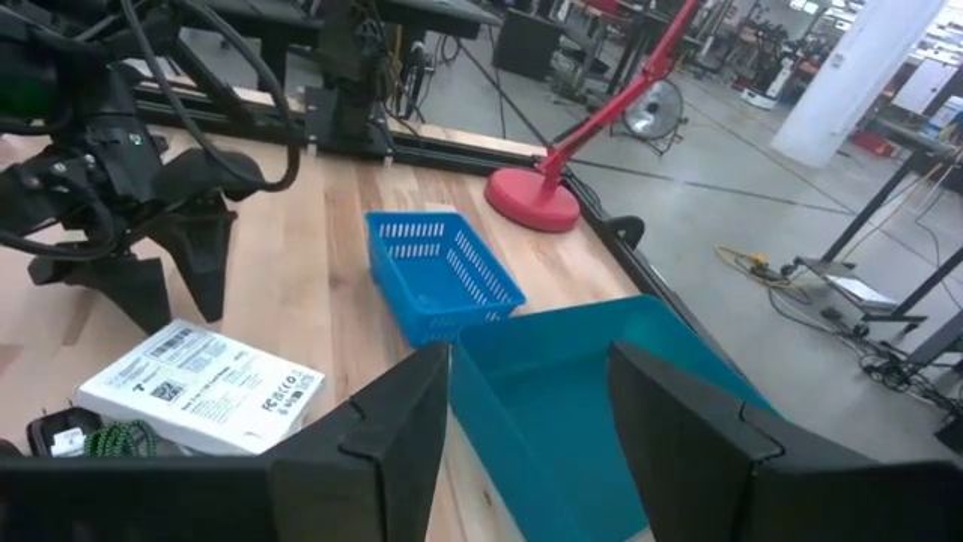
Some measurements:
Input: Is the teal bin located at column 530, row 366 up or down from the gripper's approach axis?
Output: Down
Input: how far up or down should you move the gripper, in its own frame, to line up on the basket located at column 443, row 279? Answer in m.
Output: Down: 0.140 metres
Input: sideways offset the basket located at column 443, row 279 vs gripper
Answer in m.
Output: Left: 0.056 metres
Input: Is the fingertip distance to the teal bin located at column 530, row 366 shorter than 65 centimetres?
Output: Yep
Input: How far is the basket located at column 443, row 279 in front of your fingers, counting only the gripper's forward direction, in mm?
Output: Approximately 409 millimetres
